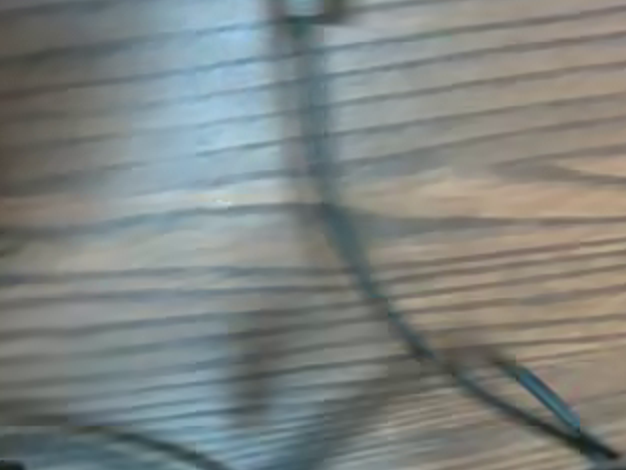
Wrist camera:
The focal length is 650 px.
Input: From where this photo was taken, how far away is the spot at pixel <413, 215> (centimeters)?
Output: 16.2cm
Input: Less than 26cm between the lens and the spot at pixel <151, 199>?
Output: yes
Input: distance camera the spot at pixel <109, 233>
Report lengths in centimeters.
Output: 14.0cm
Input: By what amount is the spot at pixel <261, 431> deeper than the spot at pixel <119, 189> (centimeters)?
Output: 2.3cm
